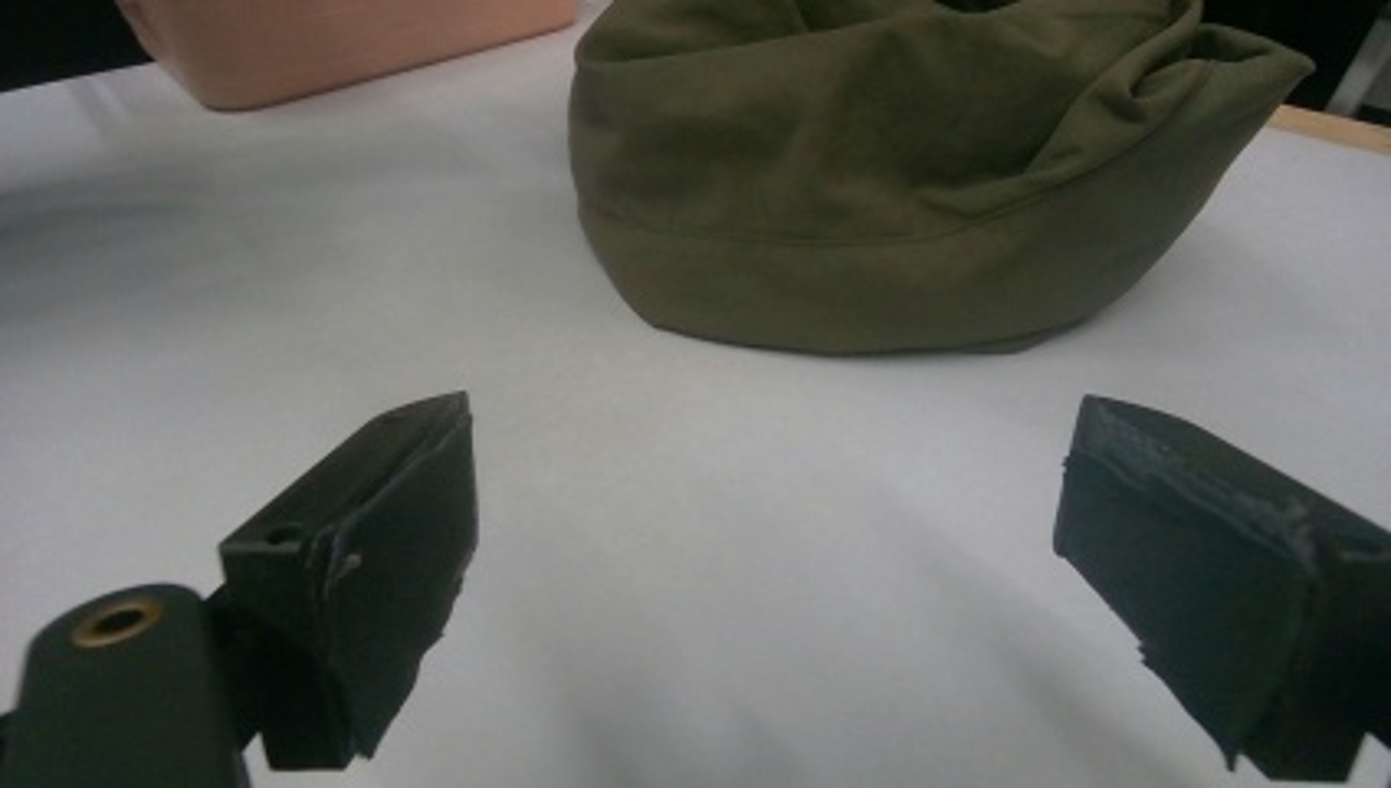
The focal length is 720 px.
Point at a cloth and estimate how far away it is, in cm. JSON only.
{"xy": [887, 182], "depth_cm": 19.9}
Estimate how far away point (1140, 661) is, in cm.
15.0
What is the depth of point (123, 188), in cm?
33.0
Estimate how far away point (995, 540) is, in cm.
17.4
